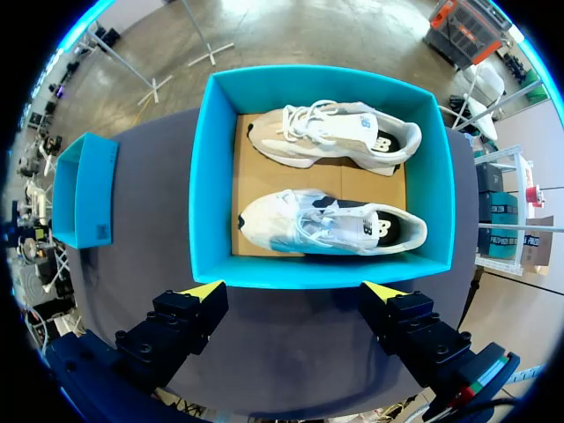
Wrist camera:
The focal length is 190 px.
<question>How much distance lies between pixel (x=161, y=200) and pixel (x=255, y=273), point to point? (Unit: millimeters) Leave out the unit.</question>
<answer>290</answer>
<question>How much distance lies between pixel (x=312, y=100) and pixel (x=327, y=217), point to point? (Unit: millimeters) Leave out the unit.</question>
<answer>213</answer>
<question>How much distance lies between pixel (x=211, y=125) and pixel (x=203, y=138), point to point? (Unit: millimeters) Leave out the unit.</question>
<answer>33</answer>
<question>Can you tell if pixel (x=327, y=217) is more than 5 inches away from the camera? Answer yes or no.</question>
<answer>Yes</answer>
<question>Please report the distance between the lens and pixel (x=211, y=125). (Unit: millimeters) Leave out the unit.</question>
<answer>225</answer>
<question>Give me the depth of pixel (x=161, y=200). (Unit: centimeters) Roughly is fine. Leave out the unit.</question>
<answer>34</answer>
